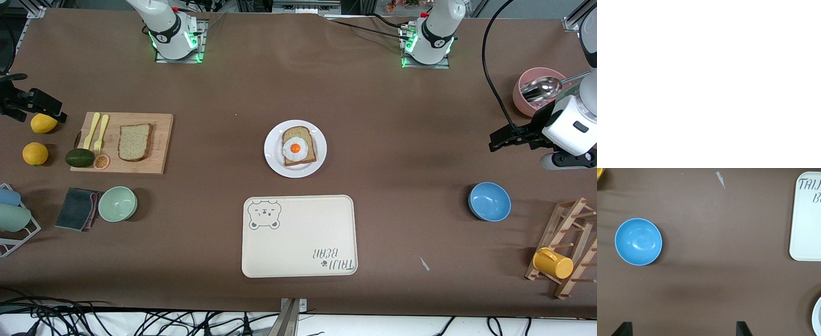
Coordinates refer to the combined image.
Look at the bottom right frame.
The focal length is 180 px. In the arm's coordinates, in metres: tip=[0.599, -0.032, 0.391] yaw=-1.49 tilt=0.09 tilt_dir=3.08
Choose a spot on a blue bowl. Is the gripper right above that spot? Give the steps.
Blue bowl: pixel (638, 241)
Where the gripper would land: (694, 256)
Error right in the image ≈ -0.170 m
Error up in the image ≈ 0.051 m
Image right, in the arm's axes = (cos(yaw), sin(yaw)) = (cos(-1.49), sin(-1.49)) = (0.081, -0.997)
Image up, in the arm's axes = (-sin(yaw), cos(yaw)) = (0.997, 0.081)
Move = error right × image right + error up × image up = -0.170 × (0.081, -0.997) + 0.051 × (0.997, 0.081) = (0.037, 0.174) m
Target = tip + move = (0.599, -0.032) + (0.037, 0.174) = (0.636, 0.142) m
Distance to move = √(0.037² + 0.174²) = 0.178 m
Lined up (within 0.02 m)? 0.178 ≥ 0.02, so no
